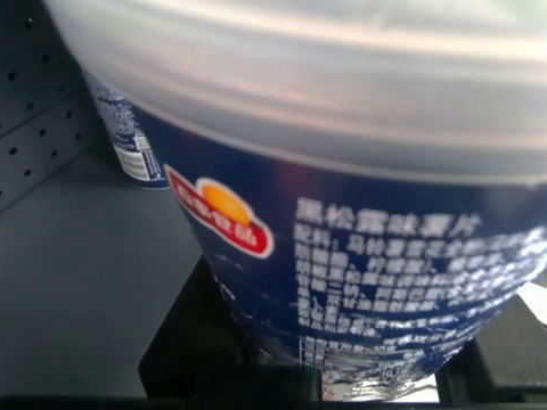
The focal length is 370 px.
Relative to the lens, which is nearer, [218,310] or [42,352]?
[218,310]

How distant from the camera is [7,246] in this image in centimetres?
27.3

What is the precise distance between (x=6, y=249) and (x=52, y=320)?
0.066 meters

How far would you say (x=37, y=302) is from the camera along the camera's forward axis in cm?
25.3

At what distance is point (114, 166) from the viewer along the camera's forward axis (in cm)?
33.1

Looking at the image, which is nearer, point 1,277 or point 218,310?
point 218,310

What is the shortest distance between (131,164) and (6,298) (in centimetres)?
12.0

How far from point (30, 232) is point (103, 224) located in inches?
1.89

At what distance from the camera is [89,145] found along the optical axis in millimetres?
341

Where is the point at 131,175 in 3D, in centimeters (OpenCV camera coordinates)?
(-11.3, -2.3, 31.0)

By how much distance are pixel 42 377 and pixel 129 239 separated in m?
0.100

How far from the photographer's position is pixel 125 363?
240 millimetres

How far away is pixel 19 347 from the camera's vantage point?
0.237m

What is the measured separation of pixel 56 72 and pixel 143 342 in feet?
0.687

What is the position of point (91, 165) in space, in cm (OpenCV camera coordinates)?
(-15.2, -3.3, 32.8)

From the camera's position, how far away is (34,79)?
28.1 cm

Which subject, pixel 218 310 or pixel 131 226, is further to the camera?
pixel 131 226

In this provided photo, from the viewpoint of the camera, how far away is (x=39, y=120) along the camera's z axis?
0.296 meters

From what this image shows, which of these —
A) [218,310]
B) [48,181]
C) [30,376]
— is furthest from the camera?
[48,181]

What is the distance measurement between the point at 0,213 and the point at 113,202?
7.7 centimetres

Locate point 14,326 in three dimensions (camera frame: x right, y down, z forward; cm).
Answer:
(-16.0, 7.5, 24.3)

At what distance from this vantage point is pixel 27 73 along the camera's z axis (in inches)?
10.86

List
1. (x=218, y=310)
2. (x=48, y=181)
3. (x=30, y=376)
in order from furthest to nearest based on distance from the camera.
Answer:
(x=48, y=181)
(x=30, y=376)
(x=218, y=310)
